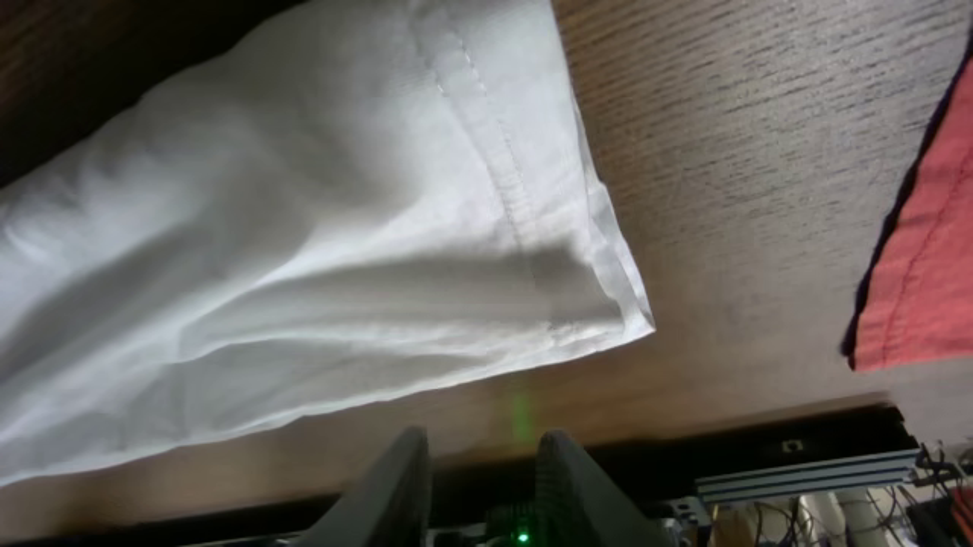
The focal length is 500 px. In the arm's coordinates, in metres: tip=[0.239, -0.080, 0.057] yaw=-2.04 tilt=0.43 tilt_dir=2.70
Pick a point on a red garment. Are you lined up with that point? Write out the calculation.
Red garment: pixel (917, 316)
Spot straight below the gripper: (481, 242)
Offset right in the picture: about 0.152 m
Offset up in the picture: about -0.044 m
Picture right, in the arm's axes = (cos(yaw), sin(yaw)) = (cos(-2.04), sin(-2.04)) = (-0.452, -0.892)
Picture up, in the arm's axes = (-sin(yaw), cos(yaw)) = (0.892, -0.452)
Move = offset right * picture right + offset up * picture up = 0.152 * (-0.452, -0.892) + (-0.044) * (0.892, -0.452) = (-0.108, -0.116) m
New position = tip + move = (0.239, -0.080) + (-0.108, -0.116) = (0.131, -0.196) m
Length of the move = sqrt((-0.108)^2 + (-0.116)^2) = 0.158 m
Lined up (within 0.02 m)? 0.158 >= 0.02, so no
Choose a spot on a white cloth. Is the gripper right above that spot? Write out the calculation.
White cloth: pixel (320, 242)
Spot straight below the gripper: (481, 242)
Offset right in the picture: about -0.041 m
Offset up in the picture: about 0.007 m
Picture right, in the arm's axes = (cos(yaw), sin(yaw)) = (cos(-2.04), sin(-2.04)) = (-0.452, -0.892)
Picture up, in the arm's axes = (-sin(yaw), cos(yaw)) = (0.892, -0.452)
Move = offset right * picture right + offset up * picture up = -0.041 * (-0.452, -0.892) + 0.007 * (0.892, -0.452) = (0.025, 0.033) m
New position = tip + move = (0.239, -0.080) + (0.025, 0.033) = (0.264, -0.047) m
Length of the move = sqrt(0.025^2 + 0.033^2) = 0.041 m
Lined up (within 0.02 m)? 0.041 >= 0.02, so no
